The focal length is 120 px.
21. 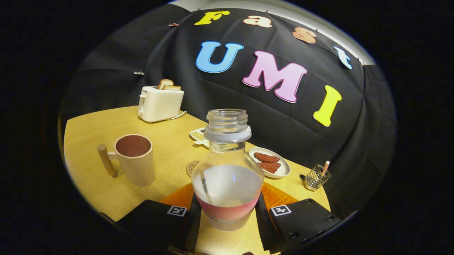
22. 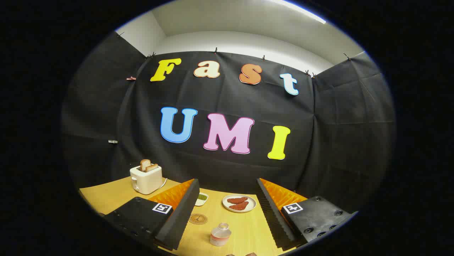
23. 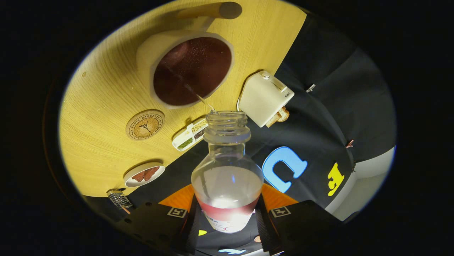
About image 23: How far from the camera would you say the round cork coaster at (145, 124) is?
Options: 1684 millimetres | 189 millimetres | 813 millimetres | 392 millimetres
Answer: 189 millimetres
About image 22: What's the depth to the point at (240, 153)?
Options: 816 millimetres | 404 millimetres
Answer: 816 millimetres
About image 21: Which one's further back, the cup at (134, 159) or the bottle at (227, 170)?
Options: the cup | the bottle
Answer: the cup
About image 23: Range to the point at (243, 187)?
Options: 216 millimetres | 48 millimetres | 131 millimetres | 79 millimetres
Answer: 79 millimetres
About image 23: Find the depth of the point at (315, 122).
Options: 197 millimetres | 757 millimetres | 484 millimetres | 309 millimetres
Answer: 757 millimetres
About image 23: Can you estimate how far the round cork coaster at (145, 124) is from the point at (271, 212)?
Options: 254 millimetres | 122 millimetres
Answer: 254 millimetres
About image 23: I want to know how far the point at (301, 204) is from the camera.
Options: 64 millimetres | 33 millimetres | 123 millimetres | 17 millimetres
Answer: 64 millimetres
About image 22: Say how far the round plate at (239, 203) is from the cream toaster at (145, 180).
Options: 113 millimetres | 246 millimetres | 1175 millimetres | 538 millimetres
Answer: 538 millimetres
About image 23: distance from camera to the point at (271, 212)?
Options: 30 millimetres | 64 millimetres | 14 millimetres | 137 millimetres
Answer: 64 millimetres
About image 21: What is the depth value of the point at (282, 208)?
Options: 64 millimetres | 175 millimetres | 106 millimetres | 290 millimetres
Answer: 64 millimetres
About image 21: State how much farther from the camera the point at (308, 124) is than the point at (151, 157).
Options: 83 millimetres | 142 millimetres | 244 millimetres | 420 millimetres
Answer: 420 millimetres
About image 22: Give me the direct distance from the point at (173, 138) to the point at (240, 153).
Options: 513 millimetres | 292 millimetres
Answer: 513 millimetres
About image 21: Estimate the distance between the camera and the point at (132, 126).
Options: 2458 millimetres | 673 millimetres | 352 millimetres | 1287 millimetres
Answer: 352 millimetres
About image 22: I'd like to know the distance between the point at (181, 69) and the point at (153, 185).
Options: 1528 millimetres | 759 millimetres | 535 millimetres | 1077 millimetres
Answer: 1077 millimetres
